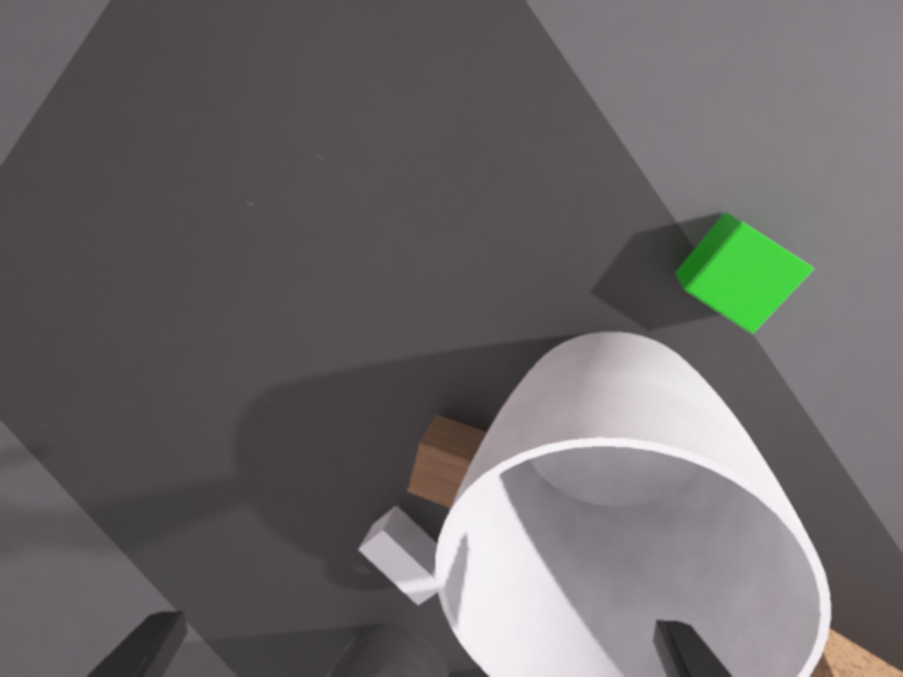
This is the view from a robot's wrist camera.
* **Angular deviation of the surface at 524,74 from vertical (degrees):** 90 degrees
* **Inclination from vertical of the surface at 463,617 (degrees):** 1 degree
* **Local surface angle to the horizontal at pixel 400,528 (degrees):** 90 degrees
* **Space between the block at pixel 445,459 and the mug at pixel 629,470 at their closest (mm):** 9mm
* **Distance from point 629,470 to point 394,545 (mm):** 112mm
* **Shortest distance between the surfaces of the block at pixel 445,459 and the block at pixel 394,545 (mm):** 32mm
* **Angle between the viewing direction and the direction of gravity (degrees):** 25 degrees
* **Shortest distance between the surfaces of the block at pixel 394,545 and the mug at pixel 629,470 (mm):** 42mm
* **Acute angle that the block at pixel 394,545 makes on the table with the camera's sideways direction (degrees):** 43 degrees
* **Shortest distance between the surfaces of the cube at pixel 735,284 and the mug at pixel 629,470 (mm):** 20mm
